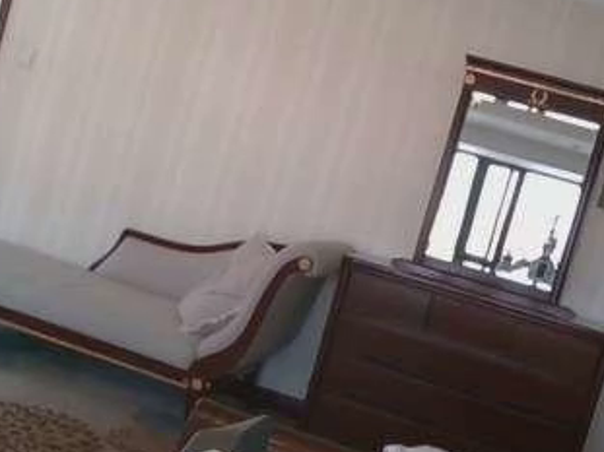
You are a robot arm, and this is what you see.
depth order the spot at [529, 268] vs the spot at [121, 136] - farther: spot at [121, 136]
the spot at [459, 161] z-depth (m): 3.49
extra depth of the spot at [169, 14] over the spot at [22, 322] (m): 0.65
